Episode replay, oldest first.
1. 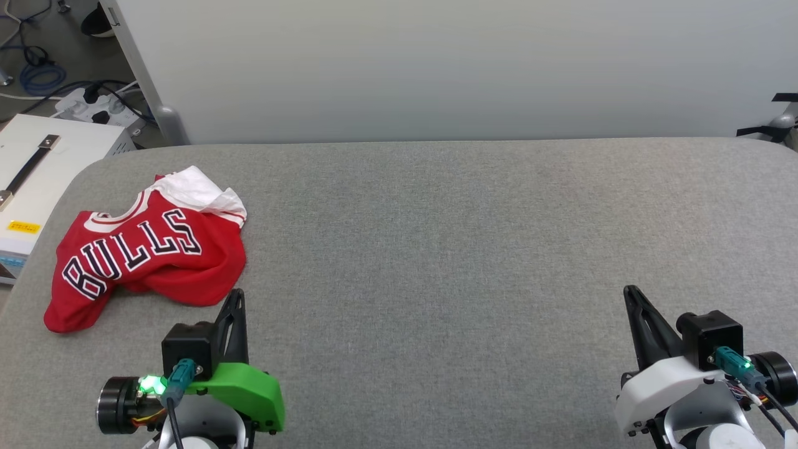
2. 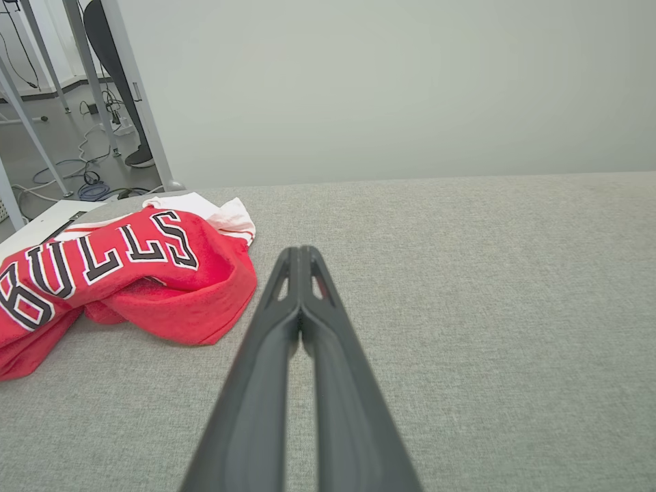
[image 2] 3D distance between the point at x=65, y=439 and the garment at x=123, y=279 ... 0.112 m
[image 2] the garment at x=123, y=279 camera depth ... 0.231 m
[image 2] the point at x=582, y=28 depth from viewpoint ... 0.547 m
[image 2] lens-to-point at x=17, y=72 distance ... 2.007 m
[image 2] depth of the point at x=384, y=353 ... 0.249 m
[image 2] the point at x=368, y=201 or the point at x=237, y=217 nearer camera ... the point at x=237, y=217
